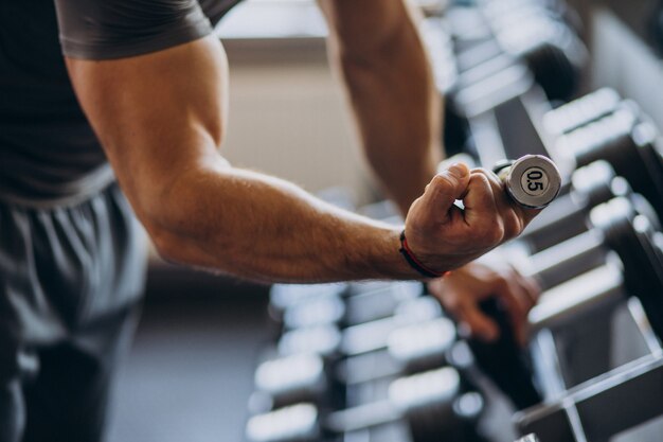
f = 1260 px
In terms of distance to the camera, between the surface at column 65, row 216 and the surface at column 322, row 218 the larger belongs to the surface at column 65, row 216.
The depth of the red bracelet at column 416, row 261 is 4.1 feet.
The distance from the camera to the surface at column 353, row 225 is 4.2 feet.
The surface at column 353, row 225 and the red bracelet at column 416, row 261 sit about 0.3 feet from each other.
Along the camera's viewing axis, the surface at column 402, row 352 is 6.0 feet out.
